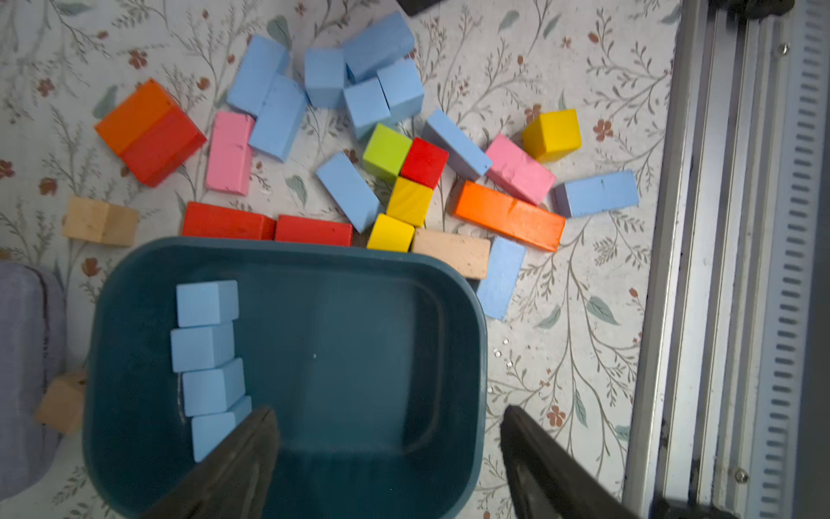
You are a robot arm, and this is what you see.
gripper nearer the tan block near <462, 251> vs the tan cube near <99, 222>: The tan block
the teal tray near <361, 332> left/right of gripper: Left
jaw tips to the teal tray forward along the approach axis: 0.123 m
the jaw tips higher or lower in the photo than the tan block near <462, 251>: Lower
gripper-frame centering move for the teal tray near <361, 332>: Left 0.027 m and down 0.070 m
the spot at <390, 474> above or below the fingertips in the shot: Below
